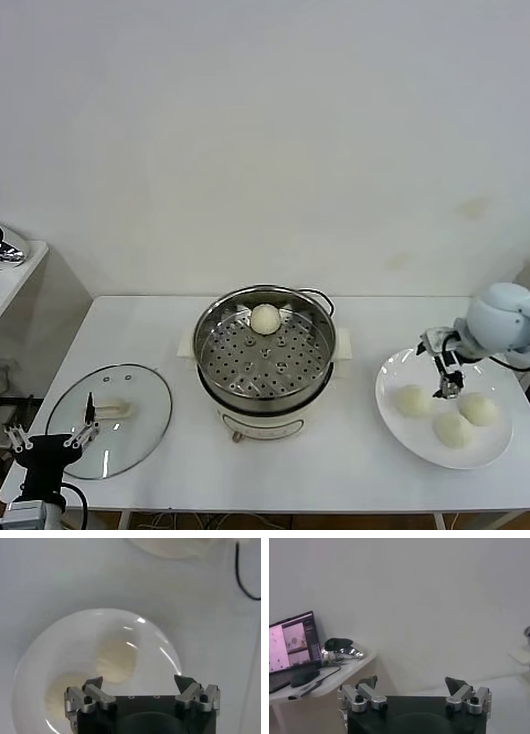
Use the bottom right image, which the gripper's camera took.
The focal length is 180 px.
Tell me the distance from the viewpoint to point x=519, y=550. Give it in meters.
Its depth is about 0.579m.
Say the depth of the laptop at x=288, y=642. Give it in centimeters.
Depth: 88.5cm.
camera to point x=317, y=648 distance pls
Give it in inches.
Maybe 32.6in.
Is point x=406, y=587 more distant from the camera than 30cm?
Yep.
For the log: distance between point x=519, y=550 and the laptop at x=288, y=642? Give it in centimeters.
I get 106.3cm.
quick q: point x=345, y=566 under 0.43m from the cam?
Nope.
